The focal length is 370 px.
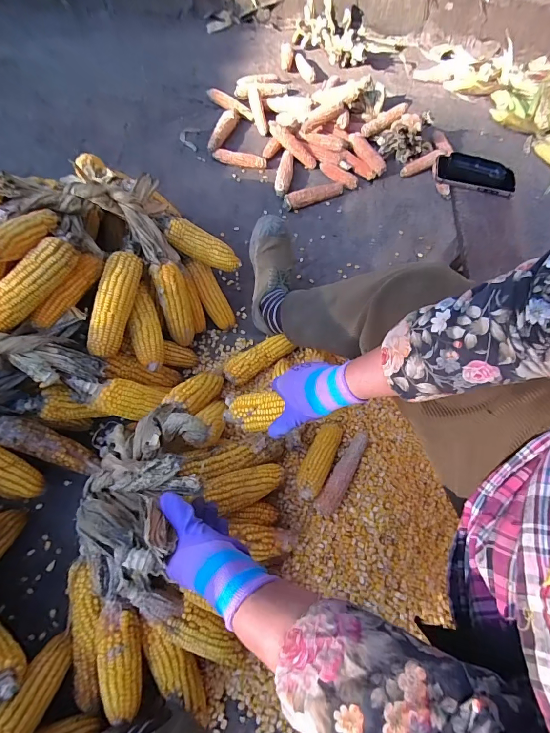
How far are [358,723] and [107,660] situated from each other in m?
0.415

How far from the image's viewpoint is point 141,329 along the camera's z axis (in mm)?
698

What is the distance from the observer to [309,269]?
986 mm

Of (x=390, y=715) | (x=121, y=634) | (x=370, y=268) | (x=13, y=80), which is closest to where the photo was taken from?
(x=390, y=715)

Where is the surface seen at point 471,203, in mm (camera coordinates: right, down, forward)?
(400, -330, 722)

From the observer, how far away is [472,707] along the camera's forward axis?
0.222 metres

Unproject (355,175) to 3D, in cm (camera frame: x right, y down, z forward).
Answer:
(25.5, -59.6, 113.7)

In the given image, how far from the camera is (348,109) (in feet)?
3.989

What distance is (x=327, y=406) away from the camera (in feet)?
1.500

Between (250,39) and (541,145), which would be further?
(250,39)

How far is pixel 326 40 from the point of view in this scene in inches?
60.76

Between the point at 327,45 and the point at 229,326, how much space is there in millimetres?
1444

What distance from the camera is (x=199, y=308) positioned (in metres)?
0.816

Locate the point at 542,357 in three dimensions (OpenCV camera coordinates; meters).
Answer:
(0.233, -0.008, 0.305)

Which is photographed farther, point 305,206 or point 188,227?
point 305,206

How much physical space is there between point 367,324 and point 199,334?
19.26 inches

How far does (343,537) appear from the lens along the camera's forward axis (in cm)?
63.2

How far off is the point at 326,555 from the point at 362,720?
39.6 centimetres

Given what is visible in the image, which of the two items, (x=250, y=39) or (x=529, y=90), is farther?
(x=250, y=39)

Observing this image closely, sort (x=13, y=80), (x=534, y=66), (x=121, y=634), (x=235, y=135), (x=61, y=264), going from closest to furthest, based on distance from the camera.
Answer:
(x=121, y=634) < (x=61, y=264) < (x=235, y=135) < (x=13, y=80) < (x=534, y=66)

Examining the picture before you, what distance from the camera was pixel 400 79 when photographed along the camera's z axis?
4.860ft

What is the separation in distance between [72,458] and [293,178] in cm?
99.5

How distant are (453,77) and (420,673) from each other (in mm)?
1969
